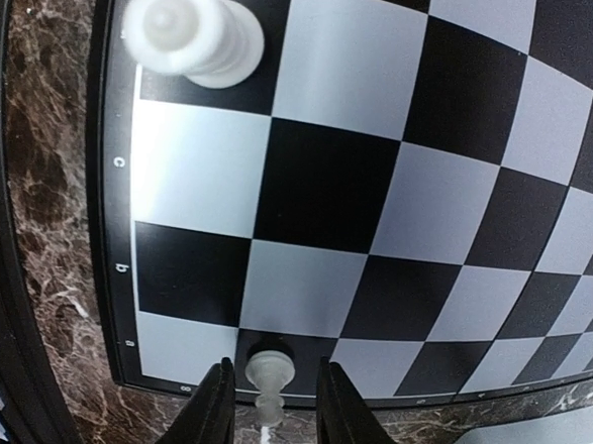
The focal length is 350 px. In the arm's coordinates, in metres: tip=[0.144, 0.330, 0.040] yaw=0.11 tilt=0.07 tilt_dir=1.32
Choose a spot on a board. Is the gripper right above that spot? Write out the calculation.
Board: pixel (365, 161)
Spot straight below the gripper: (275, 368)
Error right in the image ≈ 0.022 m
Error up in the image ≈ 0.062 m
Image right, in the arm's axes = (cos(yaw), sin(yaw)) = (cos(0.11), sin(0.11)) = (0.994, 0.110)
Image up, in the arm's axes = (-sin(yaw), cos(yaw)) = (-0.110, 0.994)
Move = error right * image right + error up * image up = 0.022 * (0.994, 0.110) + 0.062 * (-0.110, 0.994) = (0.015, 0.064) m
New position = tip + move = (0.144, 0.330) + (0.015, 0.064) = (0.159, 0.394) m
Length of the move = sqrt(0.015^2 + 0.064^2) = 0.066 m
Lined up (within 0.02 m)? 0.066 >= 0.02, so no
